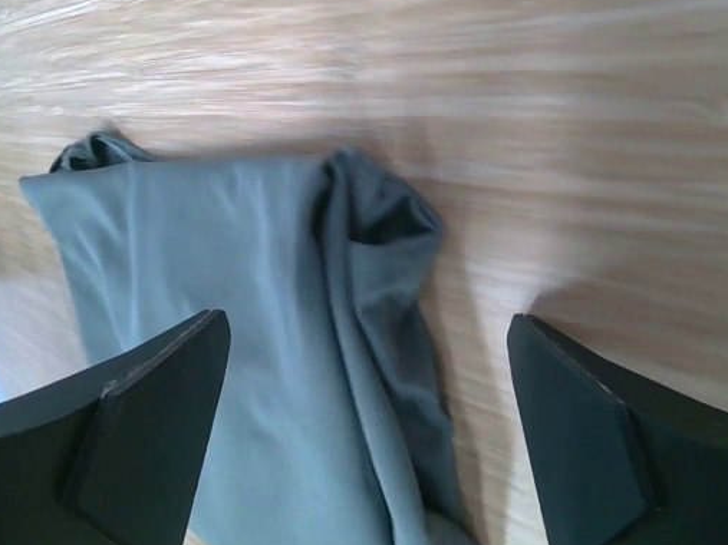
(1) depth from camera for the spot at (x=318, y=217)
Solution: About 6.4 in
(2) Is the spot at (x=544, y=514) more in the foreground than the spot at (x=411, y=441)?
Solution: Yep
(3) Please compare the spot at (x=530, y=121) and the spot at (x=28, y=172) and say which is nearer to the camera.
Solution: The spot at (x=530, y=121)
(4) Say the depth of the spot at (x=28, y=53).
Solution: About 11.8 in
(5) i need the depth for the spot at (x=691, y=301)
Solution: About 4.7 in
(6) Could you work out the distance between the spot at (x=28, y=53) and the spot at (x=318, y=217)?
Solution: About 9.5 in
